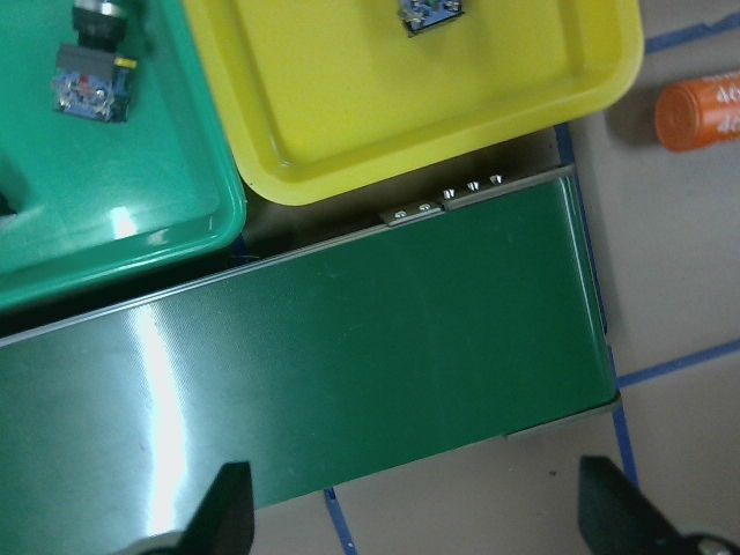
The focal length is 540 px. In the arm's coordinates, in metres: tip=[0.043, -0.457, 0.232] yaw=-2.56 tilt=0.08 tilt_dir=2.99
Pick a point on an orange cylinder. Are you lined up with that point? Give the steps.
Orange cylinder: pixel (697, 112)
Where the gripper would land: (376, 329)
Error right in the picture ≈ 0.201 m
Error up in the picture ≈ 0.126 m
Picture right, in the arm's axes = (cos(yaw), sin(yaw)) = (cos(-2.56), sin(-2.56)) = (-0.836, -0.549)
Picture up, in the arm's axes = (-sin(yaw), cos(yaw)) = (0.549, -0.836)
Move = error right · picture right + error up · picture up = 0.201 · (-0.836, -0.549) + 0.126 · (0.549, -0.836) = (-0.099, -0.216) m
Goal = tip + move = (0.043, -0.457) + (-0.099, -0.216) = (-0.056, -0.673) m
Length of the move = √((-0.099)² + (-0.216)²) = 0.238 m
Lined up (within 0.02 m)? 0.238 ≥ 0.02, so no
